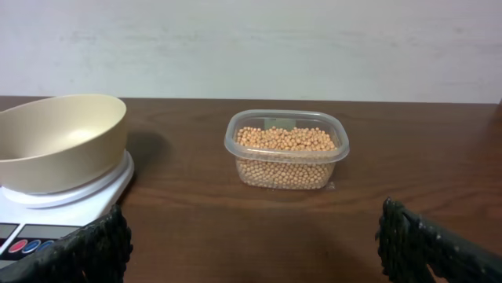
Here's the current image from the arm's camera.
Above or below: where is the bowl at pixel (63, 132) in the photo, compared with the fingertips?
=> above
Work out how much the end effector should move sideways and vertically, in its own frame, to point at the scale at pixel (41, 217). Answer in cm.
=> 23.3 cm left and 12.5 cm down
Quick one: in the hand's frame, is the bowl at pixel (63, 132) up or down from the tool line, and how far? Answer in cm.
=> 7.3 cm down
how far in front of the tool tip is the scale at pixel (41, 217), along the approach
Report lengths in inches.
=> approx. 5.8 in
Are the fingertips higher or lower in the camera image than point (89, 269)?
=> higher
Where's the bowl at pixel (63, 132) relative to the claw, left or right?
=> left
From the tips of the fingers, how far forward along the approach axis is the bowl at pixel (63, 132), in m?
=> approx. 0.270 m
